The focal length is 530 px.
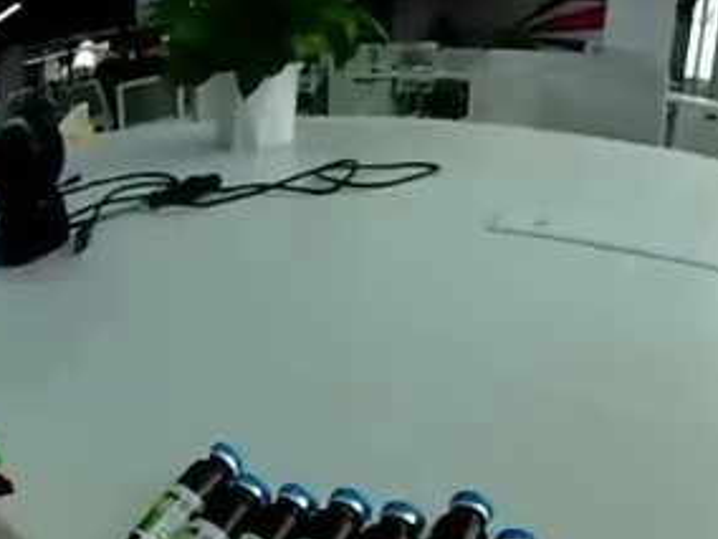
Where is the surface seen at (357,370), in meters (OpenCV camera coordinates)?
(-0.001, 0.048, 0.256)

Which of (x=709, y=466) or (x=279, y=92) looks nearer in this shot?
(x=709, y=466)

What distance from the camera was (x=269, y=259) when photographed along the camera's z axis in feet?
1.317

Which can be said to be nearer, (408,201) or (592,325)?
(592,325)

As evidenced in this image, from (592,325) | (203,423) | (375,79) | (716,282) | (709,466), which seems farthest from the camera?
(375,79)

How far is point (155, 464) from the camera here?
0.205 m

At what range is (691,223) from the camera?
0.446 metres

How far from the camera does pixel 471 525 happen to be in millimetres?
145

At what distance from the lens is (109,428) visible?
0.229 m

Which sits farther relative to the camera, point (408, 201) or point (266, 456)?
point (408, 201)

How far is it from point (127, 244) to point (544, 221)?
1.253 feet

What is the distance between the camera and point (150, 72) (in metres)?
3.215

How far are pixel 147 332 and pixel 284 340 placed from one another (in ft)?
0.313

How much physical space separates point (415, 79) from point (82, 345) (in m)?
3.971

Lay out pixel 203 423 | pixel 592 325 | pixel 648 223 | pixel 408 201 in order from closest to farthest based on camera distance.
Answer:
pixel 203 423 < pixel 592 325 < pixel 648 223 < pixel 408 201

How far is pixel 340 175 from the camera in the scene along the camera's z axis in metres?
0.622

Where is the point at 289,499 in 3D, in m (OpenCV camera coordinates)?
(-0.026, 0.073, 0.163)

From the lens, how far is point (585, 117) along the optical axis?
1.213 metres

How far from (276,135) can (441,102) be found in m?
3.194

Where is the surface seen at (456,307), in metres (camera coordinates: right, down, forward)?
(0.057, 0.022, 0.310)

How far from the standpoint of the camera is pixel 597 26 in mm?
4901

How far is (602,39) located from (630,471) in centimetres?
564.8

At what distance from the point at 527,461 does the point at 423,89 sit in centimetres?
401.2
